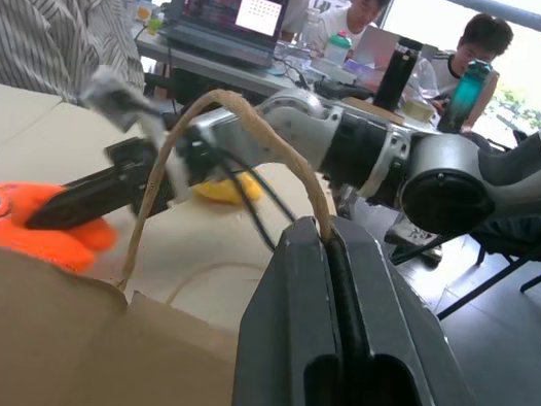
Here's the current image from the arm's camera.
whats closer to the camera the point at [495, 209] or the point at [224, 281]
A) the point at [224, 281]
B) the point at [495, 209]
B
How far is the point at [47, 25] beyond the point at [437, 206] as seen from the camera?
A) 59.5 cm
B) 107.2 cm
A
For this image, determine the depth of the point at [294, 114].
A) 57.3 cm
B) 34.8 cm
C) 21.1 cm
B
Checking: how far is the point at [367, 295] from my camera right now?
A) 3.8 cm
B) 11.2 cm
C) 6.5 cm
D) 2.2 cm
C
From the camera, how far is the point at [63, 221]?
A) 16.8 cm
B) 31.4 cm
B
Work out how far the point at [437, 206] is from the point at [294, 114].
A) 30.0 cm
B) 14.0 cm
B
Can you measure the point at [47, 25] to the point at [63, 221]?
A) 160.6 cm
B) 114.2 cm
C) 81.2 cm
C
